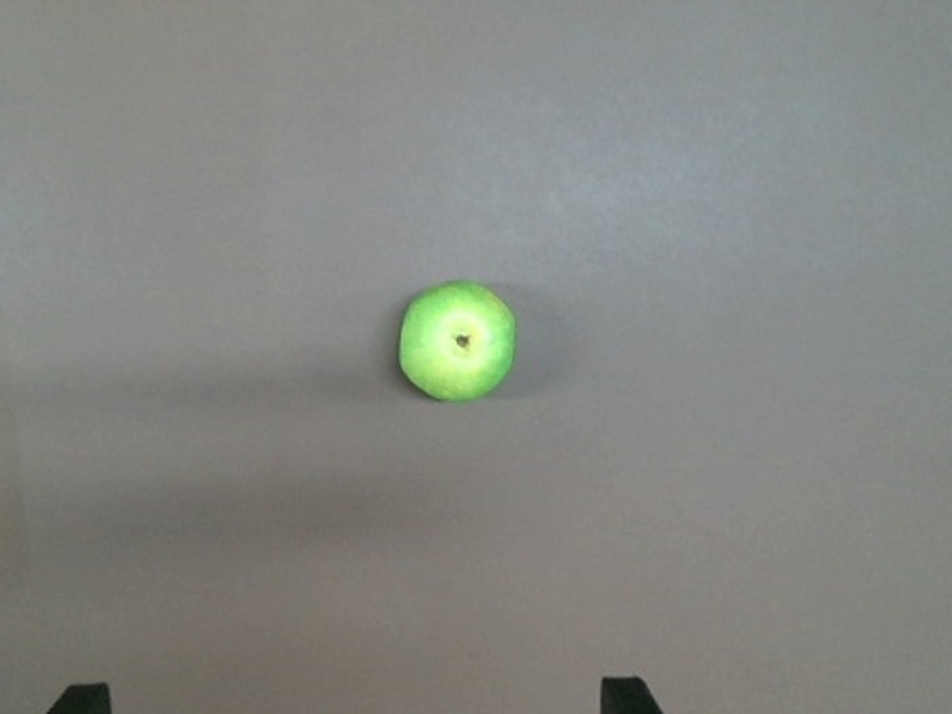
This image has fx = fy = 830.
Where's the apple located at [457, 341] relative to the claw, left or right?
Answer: Right
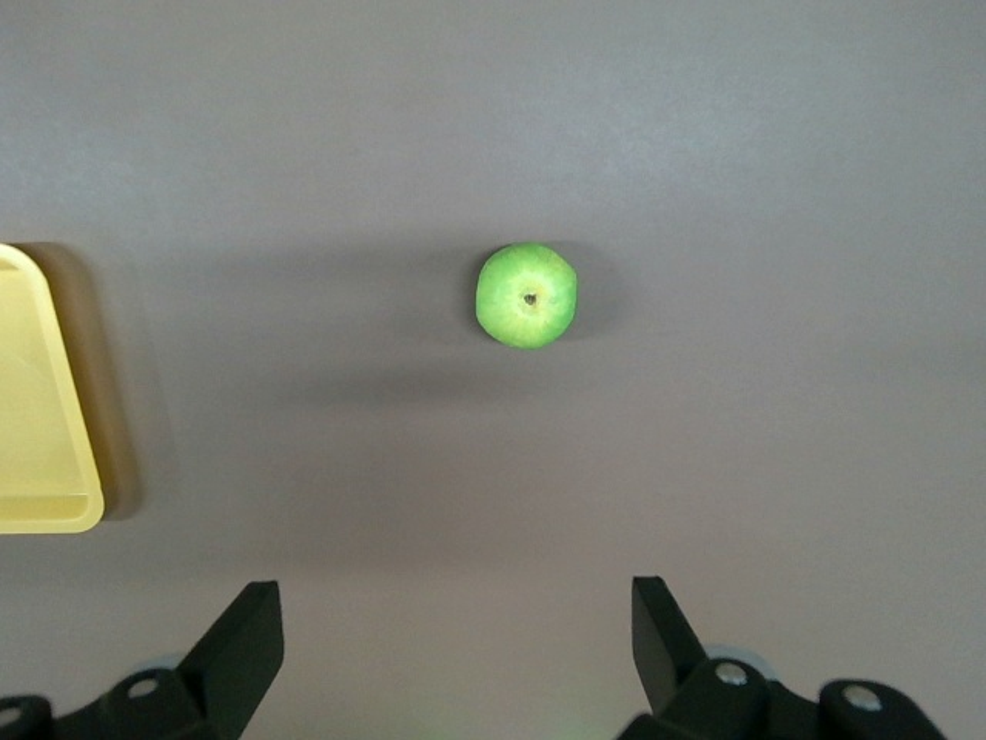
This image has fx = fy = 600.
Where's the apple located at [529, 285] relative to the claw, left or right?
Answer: Right
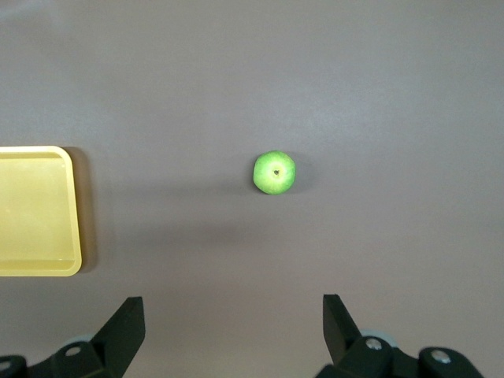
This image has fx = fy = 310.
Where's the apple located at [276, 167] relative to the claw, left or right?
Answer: Right
